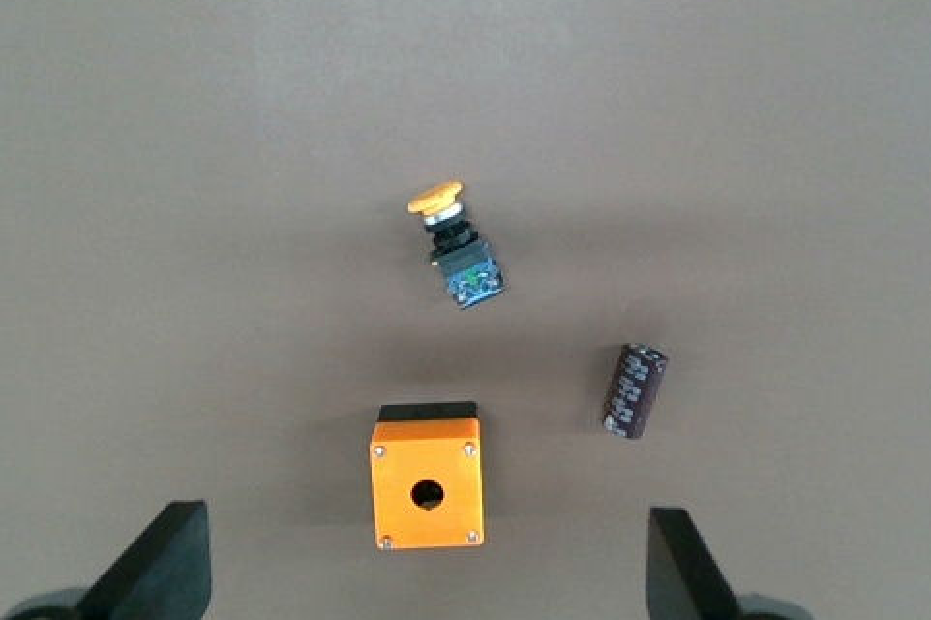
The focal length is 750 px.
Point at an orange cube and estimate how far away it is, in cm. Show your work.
Pixel: (422, 477)
Endpoints: (369, 480), (481, 474)
Apparent size = sqrt((481 - 369)^2 + (480 - 474)^2) = 112 px
Actual size: about 7.4 cm
Depth = focal length * actual size / apparent size = 750 * 7.4 / 112 = 49.6 cm
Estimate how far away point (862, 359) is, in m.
0.551
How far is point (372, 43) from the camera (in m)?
0.497
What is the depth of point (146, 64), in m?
0.496
